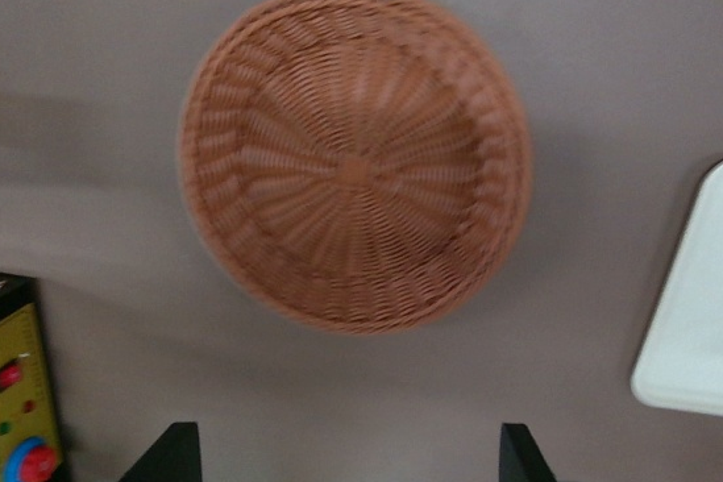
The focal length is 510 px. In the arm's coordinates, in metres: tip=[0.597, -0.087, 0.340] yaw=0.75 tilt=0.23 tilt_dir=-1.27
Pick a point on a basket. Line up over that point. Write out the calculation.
Basket: at (357, 156)
Going straight down, the gripper lands at: (412, 194)
Offset right in the image ≈ -0.050 m
Offset up in the image ≈ 0.034 m
Image right, in the arm's axes = (cos(yaw), sin(yaw)) = (cos(0.75), sin(0.75)) = (0.732, 0.682)
Image up, in the arm's axes = (-sin(yaw), cos(yaw)) = (-0.682, 0.732)
Move = offset right × image right + offset up × image up = -0.050 × (0.732, 0.682) + 0.034 × (-0.682, 0.732) = (-0.060, -0.009) m
New position = tip + move = (0.597, -0.087) + (-0.060, -0.009) = (0.537, -0.096) m
Distance to move = √((-0.060)² + (-0.009)²) = 0.061 m
Lined up already (within 0.02 m)? 0.061 ≥ 0.02, so no
